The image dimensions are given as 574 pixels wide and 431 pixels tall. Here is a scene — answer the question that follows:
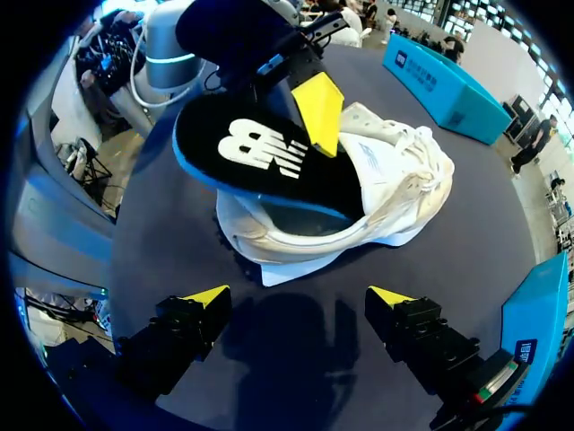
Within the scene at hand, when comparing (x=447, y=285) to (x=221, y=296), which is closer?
(x=221, y=296)

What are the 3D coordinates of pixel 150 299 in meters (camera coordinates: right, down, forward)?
(-0.182, 0.096, 0.161)

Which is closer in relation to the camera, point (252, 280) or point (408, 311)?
point (408, 311)

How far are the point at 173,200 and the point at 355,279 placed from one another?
0.25 metres

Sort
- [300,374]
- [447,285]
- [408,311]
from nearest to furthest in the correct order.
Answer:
[408,311] < [300,374] < [447,285]

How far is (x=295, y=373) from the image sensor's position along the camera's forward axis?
0.14 m

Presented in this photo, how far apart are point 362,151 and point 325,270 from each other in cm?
12.3

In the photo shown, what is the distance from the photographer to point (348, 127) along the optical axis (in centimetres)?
13.0

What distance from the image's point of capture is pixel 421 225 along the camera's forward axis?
18.2 cm

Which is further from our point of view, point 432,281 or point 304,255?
point 432,281

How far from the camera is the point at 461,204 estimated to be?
0.756 feet

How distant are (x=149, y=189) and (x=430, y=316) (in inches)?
13.54

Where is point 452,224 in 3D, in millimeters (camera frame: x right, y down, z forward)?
(229, 5, 215)

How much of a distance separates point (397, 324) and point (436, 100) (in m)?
0.48

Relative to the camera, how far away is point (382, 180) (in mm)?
106

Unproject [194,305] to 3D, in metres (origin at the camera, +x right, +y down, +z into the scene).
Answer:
(-0.045, 0.036, 0.066)

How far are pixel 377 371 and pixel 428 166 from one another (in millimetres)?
218

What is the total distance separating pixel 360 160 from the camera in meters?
0.11

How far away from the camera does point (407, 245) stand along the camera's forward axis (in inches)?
7.91

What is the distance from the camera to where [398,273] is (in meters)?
0.19

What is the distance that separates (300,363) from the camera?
149 millimetres

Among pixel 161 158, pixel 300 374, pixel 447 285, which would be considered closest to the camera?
pixel 300 374

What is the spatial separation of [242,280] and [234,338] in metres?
0.06
